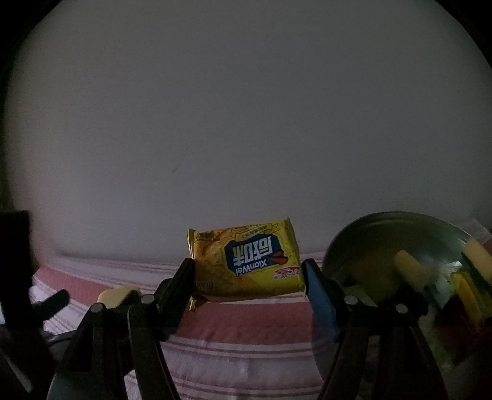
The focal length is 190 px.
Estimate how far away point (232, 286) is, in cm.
9.4
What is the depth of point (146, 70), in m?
0.179
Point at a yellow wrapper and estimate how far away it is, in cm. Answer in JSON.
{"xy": [250, 261], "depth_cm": 9.9}
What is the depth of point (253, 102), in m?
0.210
